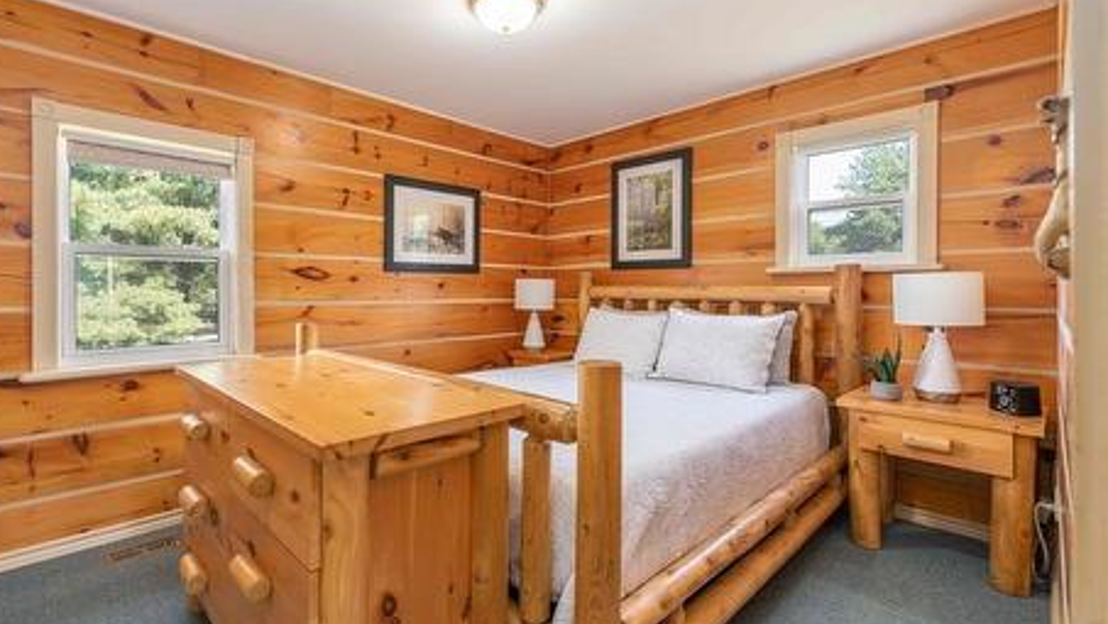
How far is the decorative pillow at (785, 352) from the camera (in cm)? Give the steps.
Opposite edges: (787, 310), (779, 385)
Actual size ≈ 37.7 cm
Size in pixels = √((787 - 779)² + (385 - 310)²) = 75 px
Focal length ≈ 510 px
Depth = focal length · actual size / size in pixels = 510 · 37.7 / 75 = 256.4 cm
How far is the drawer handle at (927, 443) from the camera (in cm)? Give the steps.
Opposite edges: (902, 439), (953, 447)
Actual size ≈ 20.0 cm
Size in pixels = √((953 - 902)² + (447 - 439)²) = 52 px
Depth = focal length · actual size / size in pixels = 510 · 20.0 / 52 = 196.2 cm
